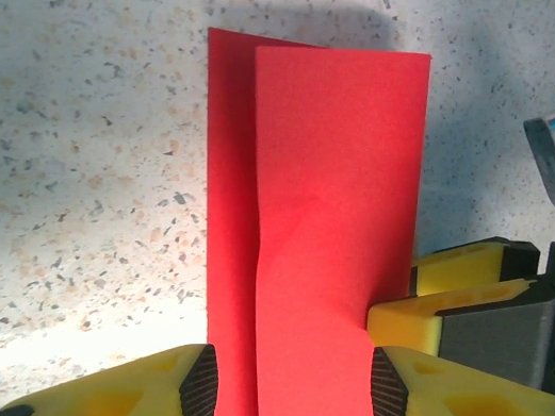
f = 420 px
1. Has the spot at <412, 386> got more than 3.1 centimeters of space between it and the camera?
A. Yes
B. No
A
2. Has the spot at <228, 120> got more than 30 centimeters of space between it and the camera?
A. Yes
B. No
B
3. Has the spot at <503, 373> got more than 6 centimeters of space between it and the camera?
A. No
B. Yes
B
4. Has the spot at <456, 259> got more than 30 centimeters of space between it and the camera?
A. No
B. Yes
A
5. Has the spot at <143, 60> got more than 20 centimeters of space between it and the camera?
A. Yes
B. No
B
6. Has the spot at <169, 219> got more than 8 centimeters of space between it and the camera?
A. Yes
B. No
A
